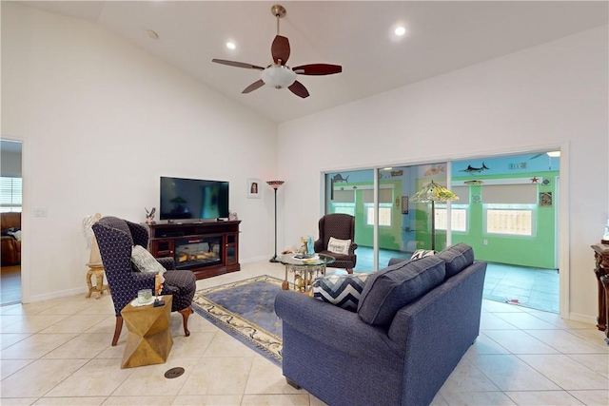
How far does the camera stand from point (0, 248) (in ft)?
16.6

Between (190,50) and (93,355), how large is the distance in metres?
4.31

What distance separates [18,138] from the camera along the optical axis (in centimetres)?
338

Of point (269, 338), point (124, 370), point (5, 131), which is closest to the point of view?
point (124, 370)

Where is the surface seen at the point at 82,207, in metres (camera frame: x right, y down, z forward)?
(-3.29, 0.07, 3.85)

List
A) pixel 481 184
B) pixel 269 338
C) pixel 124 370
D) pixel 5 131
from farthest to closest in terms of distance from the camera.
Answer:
pixel 481 184 → pixel 5 131 → pixel 269 338 → pixel 124 370

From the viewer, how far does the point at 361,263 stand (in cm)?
548

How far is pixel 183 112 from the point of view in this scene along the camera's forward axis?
487cm

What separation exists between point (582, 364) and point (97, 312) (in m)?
4.94

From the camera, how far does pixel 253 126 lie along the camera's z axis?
19.6ft

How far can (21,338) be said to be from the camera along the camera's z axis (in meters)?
2.54

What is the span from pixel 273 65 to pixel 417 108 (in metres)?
2.60

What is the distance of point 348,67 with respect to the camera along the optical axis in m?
4.03

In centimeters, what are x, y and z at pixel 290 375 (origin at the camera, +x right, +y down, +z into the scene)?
(-10, 121, 183)

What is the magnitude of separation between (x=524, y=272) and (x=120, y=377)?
21.1ft

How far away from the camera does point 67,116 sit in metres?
3.71

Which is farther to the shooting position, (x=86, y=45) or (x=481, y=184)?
(x=481, y=184)

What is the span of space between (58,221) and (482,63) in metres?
6.31

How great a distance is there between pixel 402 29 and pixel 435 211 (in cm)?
270

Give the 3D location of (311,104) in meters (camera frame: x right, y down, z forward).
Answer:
(0.15, -2.02, 5.31)

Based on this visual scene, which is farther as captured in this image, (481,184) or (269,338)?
(481,184)

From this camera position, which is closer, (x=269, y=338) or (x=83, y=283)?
(x=269, y=338)

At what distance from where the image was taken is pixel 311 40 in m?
3.53
